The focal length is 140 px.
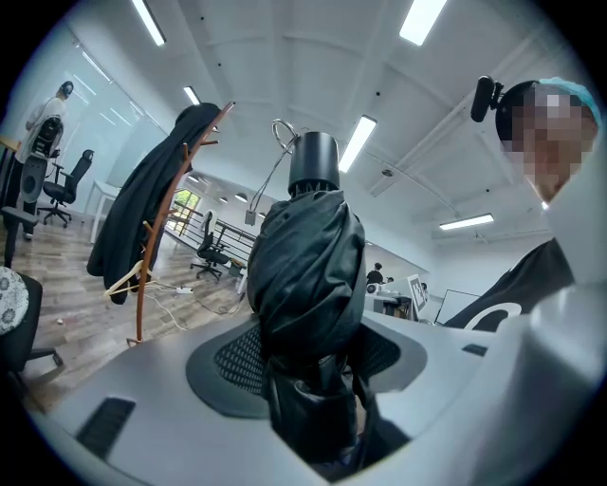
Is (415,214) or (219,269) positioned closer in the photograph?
(219,269)

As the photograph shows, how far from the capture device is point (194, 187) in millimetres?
4195

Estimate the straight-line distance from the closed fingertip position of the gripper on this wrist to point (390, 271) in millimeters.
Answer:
5329

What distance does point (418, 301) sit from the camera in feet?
0.68

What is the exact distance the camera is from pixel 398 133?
1.94 metres

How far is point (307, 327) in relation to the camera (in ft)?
0.26

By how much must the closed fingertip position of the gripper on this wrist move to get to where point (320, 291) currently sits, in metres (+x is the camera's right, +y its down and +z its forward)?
(0.001, -0.024, -0.026)

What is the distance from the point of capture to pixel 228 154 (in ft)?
11.74

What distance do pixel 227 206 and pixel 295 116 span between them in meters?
3.48

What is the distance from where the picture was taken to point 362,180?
143.16 inches

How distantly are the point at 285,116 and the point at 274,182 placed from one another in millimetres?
1675

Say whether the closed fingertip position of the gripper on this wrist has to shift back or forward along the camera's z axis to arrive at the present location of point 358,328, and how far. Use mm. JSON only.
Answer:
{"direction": "back", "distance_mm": 23}

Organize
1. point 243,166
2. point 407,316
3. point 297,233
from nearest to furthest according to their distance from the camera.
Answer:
point 297,233
point 407,316
point 243,166

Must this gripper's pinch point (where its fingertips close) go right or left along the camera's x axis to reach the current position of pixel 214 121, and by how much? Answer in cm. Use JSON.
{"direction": "left", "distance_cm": 49.8}

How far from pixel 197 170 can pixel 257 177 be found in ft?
6.88

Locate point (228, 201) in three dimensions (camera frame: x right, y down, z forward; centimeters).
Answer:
(-263.8, -141.6, 447.8)

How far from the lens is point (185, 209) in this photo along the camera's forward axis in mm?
3821

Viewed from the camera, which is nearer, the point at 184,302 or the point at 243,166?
the point at 184,302

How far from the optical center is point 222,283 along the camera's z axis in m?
2.58

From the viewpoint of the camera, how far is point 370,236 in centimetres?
386.3

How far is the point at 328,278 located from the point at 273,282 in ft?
0.11

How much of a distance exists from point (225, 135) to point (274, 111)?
1.97 meters

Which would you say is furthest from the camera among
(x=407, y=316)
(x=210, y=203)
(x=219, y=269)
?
(x=210, y=203)

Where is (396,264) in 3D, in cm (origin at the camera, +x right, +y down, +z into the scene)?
(311.8, 73.0, 435.8)

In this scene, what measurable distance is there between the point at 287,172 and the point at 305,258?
4.08 m

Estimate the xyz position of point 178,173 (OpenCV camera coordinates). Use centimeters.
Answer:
(-62.1, -34.4, 52.8)

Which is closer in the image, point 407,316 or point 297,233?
point 297,233
